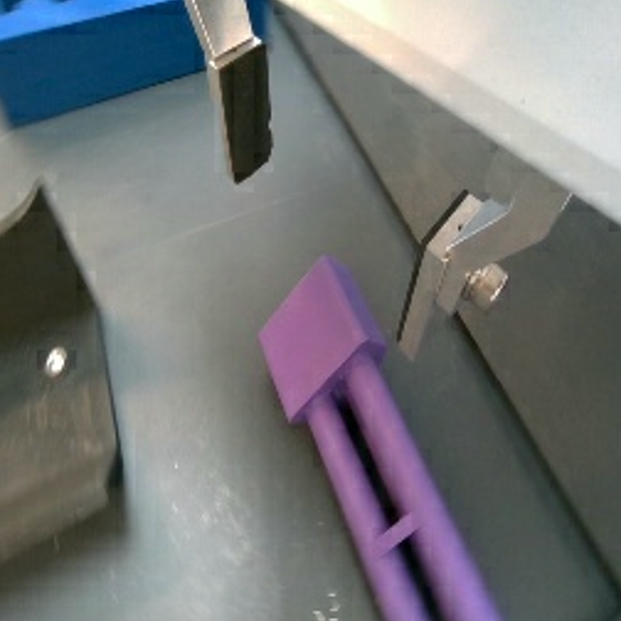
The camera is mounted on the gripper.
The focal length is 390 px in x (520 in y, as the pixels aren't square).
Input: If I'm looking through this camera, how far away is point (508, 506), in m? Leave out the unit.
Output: 0.201
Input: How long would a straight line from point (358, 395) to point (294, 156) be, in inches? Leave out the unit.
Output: 7.2
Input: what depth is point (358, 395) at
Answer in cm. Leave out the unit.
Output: 17.8
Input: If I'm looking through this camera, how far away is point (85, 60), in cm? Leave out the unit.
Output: 29.7
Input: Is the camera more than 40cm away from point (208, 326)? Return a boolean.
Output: false
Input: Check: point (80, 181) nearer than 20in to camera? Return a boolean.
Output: true
